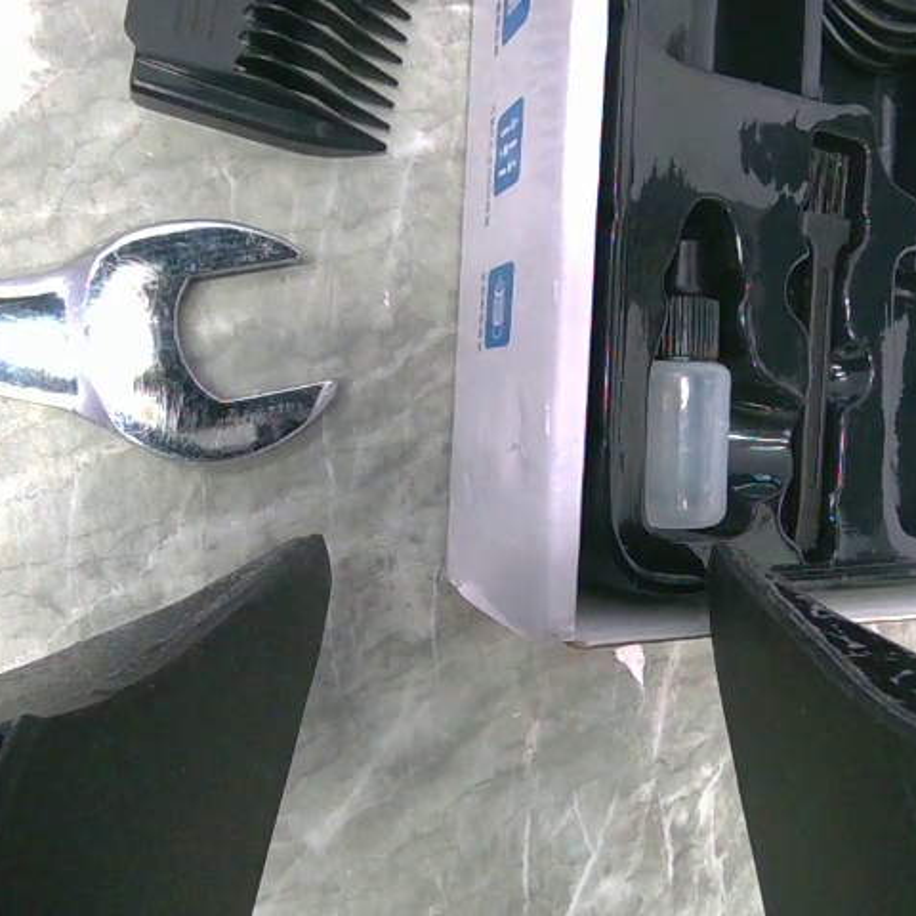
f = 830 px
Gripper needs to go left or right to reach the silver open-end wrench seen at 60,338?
Left.
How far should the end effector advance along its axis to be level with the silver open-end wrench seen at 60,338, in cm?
3.0cm.
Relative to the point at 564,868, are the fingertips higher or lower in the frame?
Higher.
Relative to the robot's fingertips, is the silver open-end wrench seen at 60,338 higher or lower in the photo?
Higher.
